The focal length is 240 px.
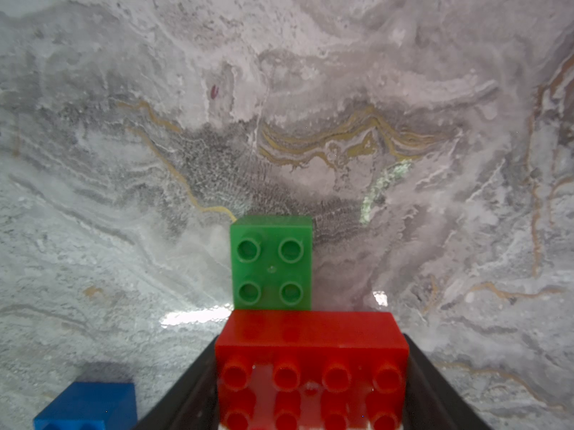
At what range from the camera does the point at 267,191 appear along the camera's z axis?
0.362ft

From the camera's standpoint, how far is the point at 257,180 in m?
0.110

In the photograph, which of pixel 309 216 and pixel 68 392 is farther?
pixel 68 392

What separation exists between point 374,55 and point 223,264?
0.358 ft

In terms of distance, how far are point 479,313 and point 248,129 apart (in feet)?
0.451

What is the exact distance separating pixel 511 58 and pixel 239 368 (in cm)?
15.3

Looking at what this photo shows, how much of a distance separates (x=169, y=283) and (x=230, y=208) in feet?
0.153

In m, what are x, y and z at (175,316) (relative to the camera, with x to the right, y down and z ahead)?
(-0.054, 0.047, 0.126)

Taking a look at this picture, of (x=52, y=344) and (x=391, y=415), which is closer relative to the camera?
(x=391, y=415)

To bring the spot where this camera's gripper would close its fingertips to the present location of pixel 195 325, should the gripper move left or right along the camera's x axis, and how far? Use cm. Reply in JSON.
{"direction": "left", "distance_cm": 5.4}

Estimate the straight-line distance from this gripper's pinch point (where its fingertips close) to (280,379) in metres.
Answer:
0.021

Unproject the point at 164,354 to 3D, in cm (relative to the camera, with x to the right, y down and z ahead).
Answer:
(-6.2, 6.6, 13.1)

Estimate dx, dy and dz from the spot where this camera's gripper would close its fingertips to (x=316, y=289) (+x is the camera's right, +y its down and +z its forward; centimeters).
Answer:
(0.5, -1.5, 2.1)

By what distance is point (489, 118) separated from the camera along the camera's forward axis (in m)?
0.096

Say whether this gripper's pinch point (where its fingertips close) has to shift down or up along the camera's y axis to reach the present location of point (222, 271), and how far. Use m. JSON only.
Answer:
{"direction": "up", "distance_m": 0.024}

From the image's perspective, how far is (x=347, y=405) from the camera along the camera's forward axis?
0.079m

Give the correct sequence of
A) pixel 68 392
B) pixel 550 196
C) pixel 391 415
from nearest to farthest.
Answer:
pixel 391 415, pixel 550 196, pixel 68 392

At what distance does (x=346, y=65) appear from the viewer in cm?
9.8

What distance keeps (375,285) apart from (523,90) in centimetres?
10.1

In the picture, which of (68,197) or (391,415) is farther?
(68,197)

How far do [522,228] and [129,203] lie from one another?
18.2cm

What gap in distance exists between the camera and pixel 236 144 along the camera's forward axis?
0.354 ft

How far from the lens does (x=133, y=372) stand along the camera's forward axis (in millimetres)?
134

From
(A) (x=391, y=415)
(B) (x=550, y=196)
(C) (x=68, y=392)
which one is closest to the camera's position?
(A) (x=391, y=415)

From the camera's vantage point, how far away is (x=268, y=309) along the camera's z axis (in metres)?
0.096

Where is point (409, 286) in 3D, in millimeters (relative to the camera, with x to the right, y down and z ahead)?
(60, 32, 113)

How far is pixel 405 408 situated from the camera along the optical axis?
0.079 metres
